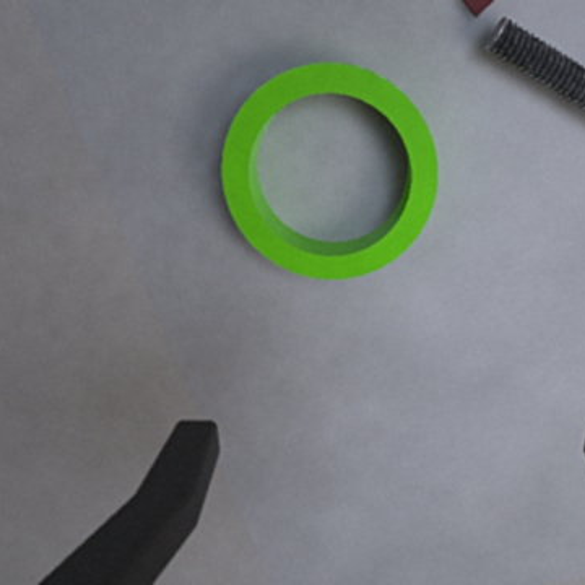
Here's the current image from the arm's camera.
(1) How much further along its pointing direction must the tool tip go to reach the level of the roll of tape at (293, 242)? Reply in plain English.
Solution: Close to 17.5 cm.
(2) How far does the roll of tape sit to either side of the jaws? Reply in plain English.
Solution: Just about 4.0 cm left.
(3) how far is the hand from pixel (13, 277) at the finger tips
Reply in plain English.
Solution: Pixel (13, 277) is 28.0 cm away.
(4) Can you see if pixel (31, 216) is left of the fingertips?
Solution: yes
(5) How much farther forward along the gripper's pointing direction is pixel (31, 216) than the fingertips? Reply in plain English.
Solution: Still 19.6 cm.
